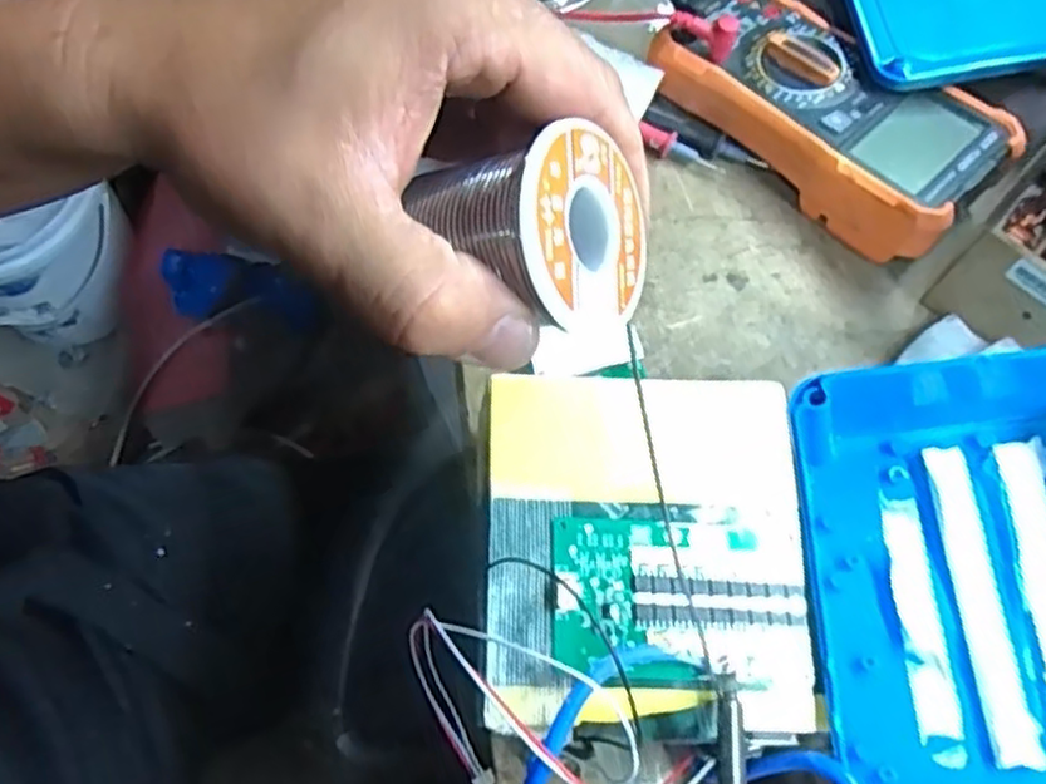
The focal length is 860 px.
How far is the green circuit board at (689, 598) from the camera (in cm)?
30.1
